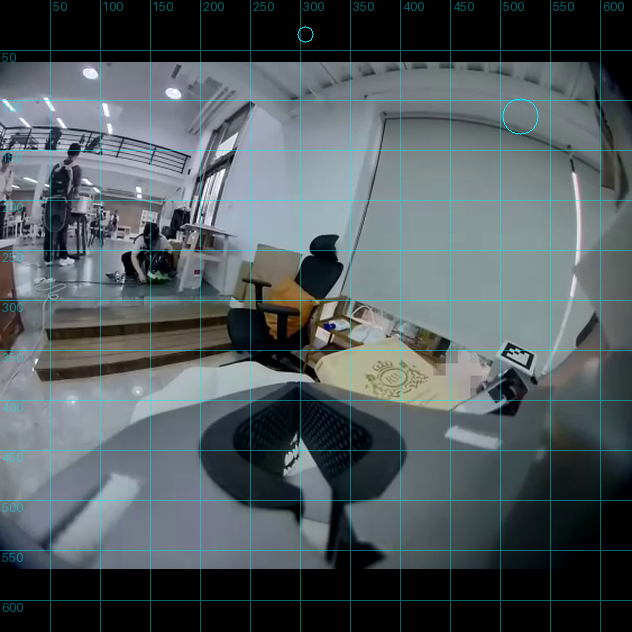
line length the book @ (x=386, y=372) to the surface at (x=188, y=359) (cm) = 142
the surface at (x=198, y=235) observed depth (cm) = 139
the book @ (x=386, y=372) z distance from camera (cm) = 24
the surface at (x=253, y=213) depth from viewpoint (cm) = 174
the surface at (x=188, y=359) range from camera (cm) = 110
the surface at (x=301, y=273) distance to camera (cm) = 135
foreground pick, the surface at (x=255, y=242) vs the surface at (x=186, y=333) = surface at (x=186, y=333)
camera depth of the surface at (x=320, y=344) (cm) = 116
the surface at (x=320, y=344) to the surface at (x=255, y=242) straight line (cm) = 140
